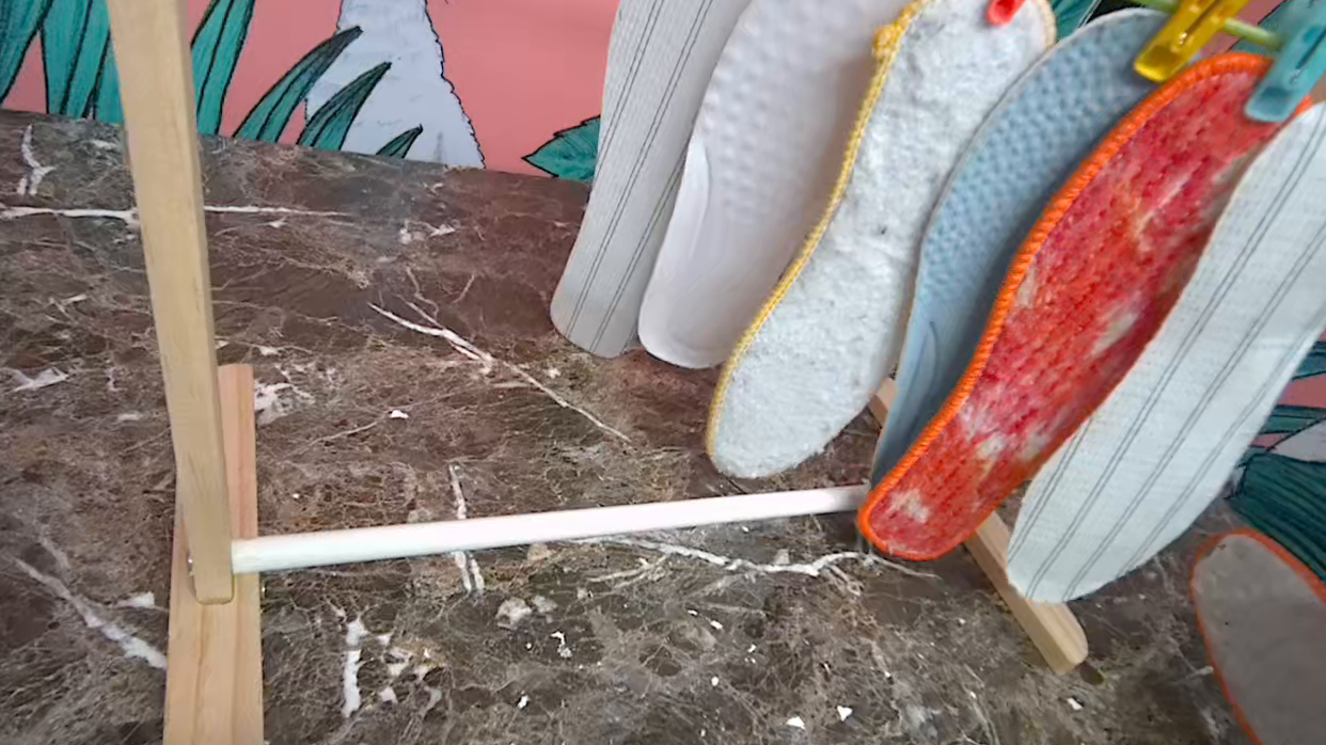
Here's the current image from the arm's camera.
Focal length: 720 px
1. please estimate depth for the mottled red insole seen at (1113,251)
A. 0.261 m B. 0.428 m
A
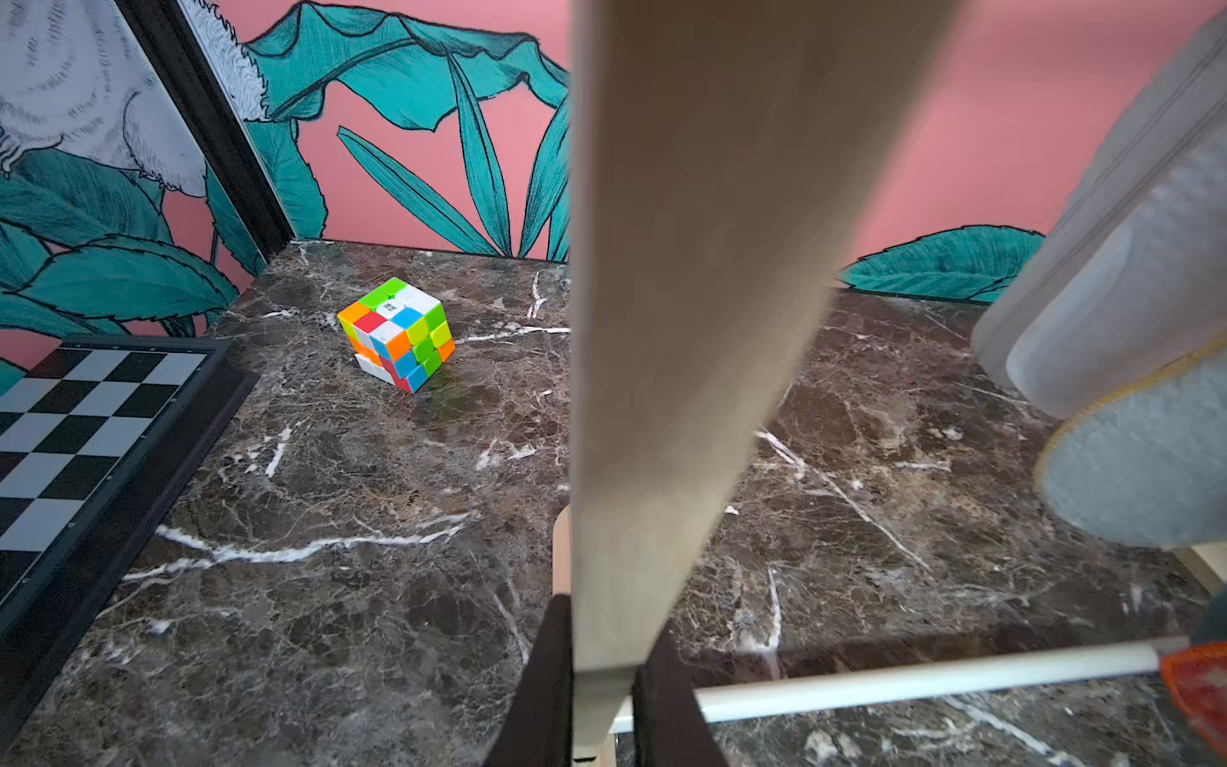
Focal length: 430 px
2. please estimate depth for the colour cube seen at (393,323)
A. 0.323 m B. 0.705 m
A
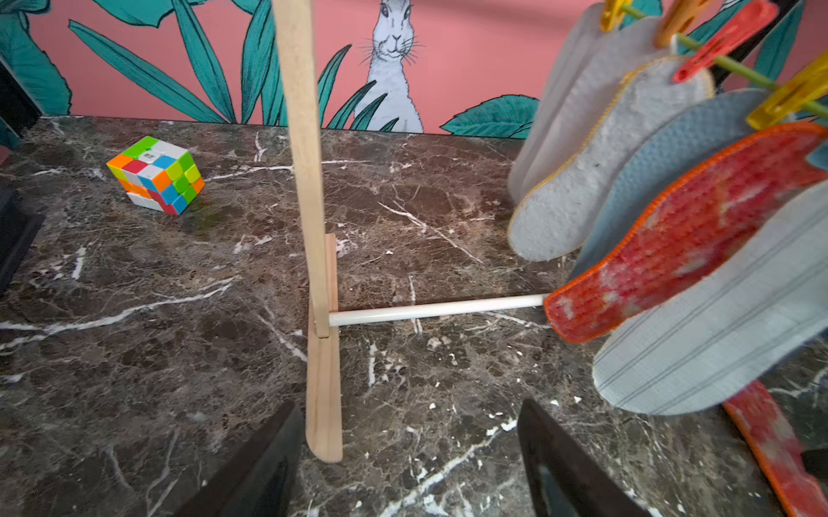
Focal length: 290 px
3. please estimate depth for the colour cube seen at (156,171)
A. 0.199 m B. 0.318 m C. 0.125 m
B
